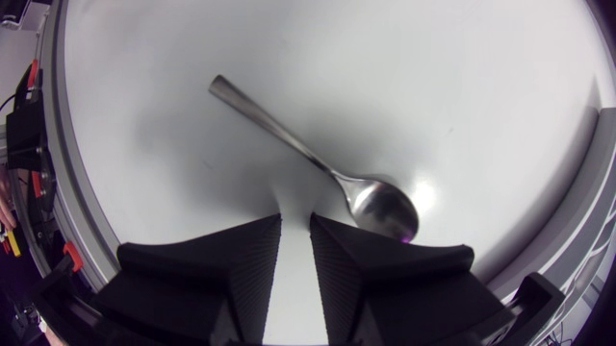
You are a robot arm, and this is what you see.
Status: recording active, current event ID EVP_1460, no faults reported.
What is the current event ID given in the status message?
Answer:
The current event ID is EVP_1460.
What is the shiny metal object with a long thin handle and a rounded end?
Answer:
It is a spoon.
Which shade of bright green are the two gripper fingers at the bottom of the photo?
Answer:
The gripper fingers are not green; they are black.
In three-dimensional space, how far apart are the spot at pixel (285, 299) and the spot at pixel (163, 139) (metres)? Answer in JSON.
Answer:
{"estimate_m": 0.133}
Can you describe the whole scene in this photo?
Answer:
A shiny metal spoon lies on a smooth white surface, with two dark gripper fingers reaching in from the bottom edge. A grey rim runs along the sides of the surface, and some clutter with red and yellow parts is visible at the left.
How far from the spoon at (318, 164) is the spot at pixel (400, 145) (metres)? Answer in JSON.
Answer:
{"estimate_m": 0.043}
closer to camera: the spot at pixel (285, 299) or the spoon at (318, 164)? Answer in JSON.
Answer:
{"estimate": "spoon at (318, 164)"}
